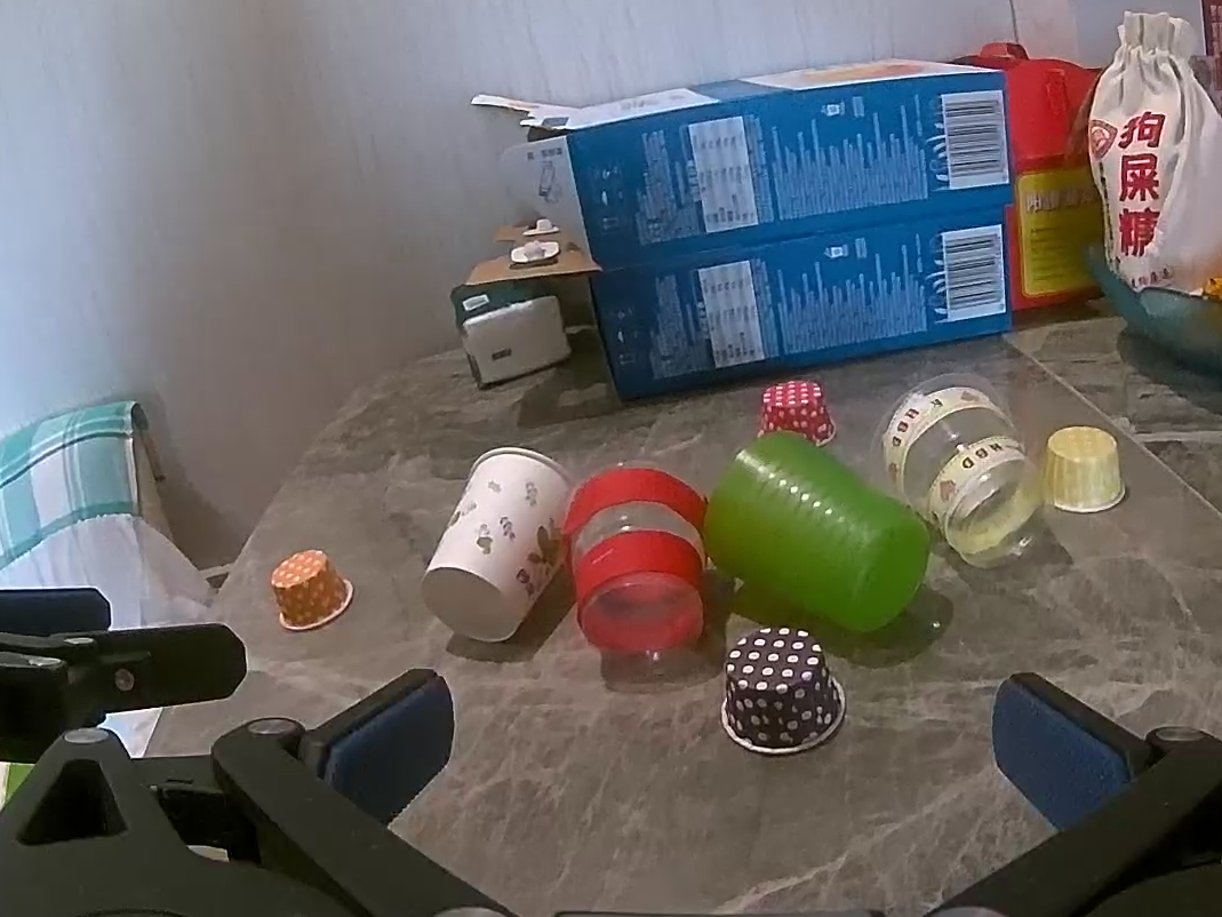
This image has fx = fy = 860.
**Question:** To help someone find the dark dotted cupcake liner, should I tell them to look left of the white paper cup near (496, 544) in the image?
**Answer:** No

**Question:** Turning the image 90 degrees clockwise, in which half would the green cup near (816, 532) land, bottom or top?
**Answer:** Bottom

**Question:** If you swept your eyes down from the top edge of the picture, which of the white paper cup near (496, 544) or the dark dotted cupcake liner would you come to first?
**Answer:** The white paper cup

**Question:** If you slide a card upward over the picture from the bottom, which of the dark dotted cupcake liner or the green cup near (816, 532) disappears sooner?
**Answer:** The dark dotted cupcake liner

**Question:** Would sliding the dark dotted cupcake liner leftward in the image start closing the horizontal gap to the white paper cup near (496, 544)?
**Answer:** Yes

